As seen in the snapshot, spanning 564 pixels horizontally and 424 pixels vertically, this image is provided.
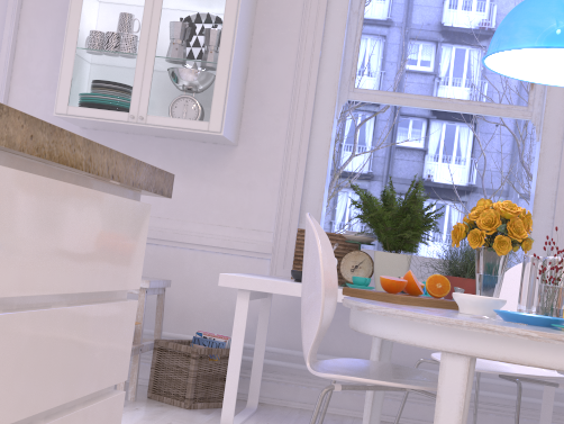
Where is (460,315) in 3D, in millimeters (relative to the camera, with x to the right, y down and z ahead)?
(447, 259, 2494)

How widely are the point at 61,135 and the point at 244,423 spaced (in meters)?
3.11

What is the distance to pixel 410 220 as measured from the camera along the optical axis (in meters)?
4.27

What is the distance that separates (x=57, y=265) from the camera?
1303 millimetres

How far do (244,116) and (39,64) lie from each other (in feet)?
3.64

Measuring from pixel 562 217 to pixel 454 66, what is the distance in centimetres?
93

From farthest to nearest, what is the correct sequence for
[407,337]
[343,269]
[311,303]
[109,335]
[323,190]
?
[323,190] > [343,269] > [311,303] > [407,337] > [109,335]

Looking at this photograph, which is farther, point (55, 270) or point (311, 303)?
point (311, 303)

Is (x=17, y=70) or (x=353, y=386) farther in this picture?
(x=17, y=70)

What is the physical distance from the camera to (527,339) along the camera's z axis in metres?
2.15

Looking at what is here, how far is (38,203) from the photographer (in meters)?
1.21

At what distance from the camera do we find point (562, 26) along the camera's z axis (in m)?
2.86

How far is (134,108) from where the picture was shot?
4671 mm

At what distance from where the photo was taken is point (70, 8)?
4741 millimetres

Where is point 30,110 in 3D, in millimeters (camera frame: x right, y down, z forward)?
(-1293, -521, 5155)

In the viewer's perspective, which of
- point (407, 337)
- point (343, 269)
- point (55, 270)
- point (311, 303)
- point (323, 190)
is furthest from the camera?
point (323, 190)

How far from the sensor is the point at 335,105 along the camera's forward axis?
16.4 ft

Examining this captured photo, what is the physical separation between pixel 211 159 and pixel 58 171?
12.1 ft

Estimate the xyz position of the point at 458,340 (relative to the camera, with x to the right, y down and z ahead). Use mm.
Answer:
(401, 290, 2251)

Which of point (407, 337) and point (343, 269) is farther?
point (343, 269)

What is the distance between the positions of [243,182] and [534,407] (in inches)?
70.2

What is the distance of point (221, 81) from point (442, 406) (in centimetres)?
266

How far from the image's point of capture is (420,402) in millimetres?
4790
